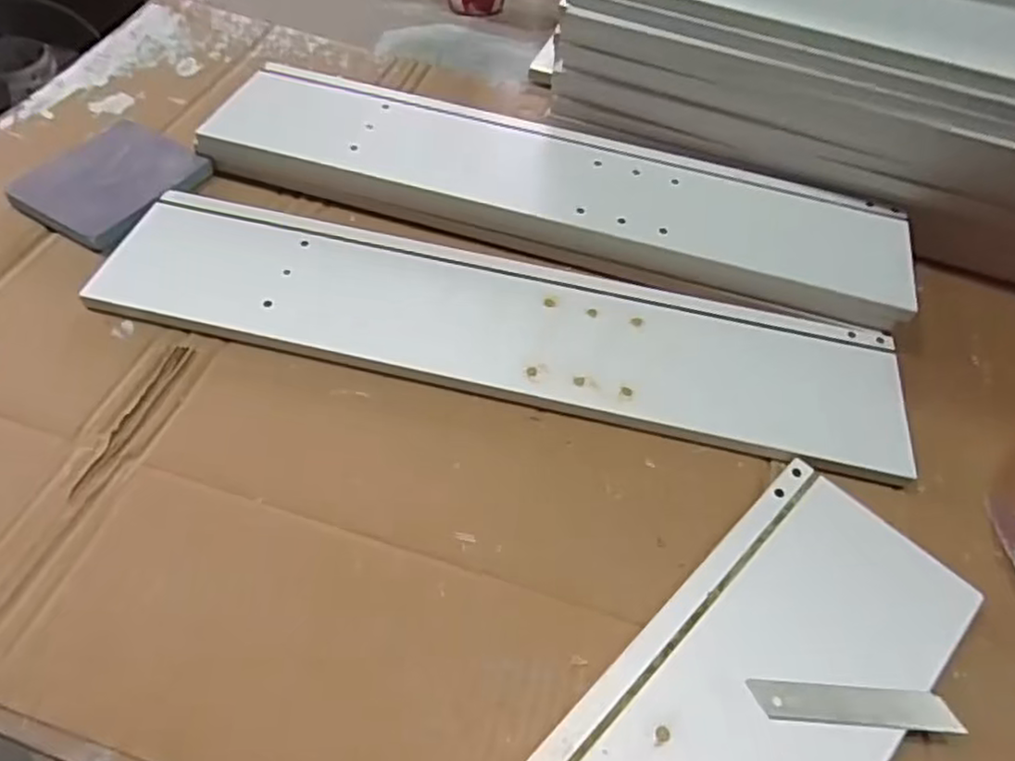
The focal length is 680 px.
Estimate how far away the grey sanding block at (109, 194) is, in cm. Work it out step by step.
Opposite edges: (7, 195), (212, 169)
Actual span: about 16.4 cm
Apparent span = sqrt((212 - 7)^2 + (195 - 169)^2) = 207 px
Distance = focal length * actual span / apparent span = 680 * 16.4 / 207 = 53.9 cm
